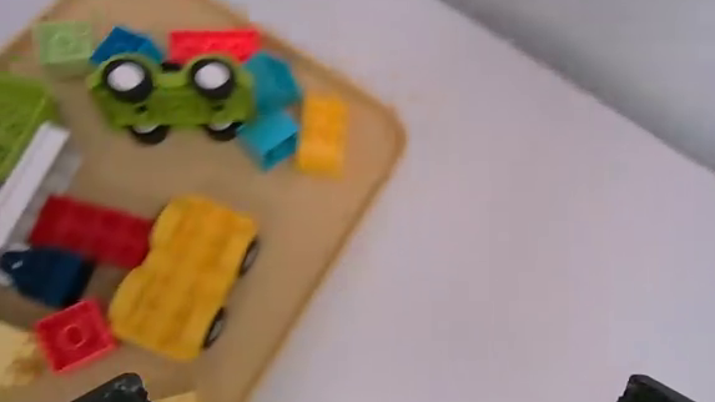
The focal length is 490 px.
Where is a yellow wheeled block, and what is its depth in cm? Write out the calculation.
Location: (182, 277)
Endpoints: (147, 349), (220, 204)
Apparent span = sqrt((220 - 147)^2 + (349 - 204)^2) = 162 px
Actual span ≈ 9.6 cm
Depth = focal length * actual span / apparent span = 490 * 9.6 / 162 = 29.0 cm
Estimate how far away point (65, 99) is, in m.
0.330
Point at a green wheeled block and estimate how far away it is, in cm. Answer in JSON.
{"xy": [170, 99], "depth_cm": 29.8}
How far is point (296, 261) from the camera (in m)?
0.328
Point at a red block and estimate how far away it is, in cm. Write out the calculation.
Location: (91, 230)
Endpoints: (37, 217), (147, 246)
Apparent span = sqrt((147 - 37)^2 + (246 - 217)^2) = 114 px
Actual span ≈ 6.4 cm
Depth = focal length * actual span / apparent span = 490 * 6.4 / 114 = 27.5 cm
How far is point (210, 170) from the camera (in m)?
0.336
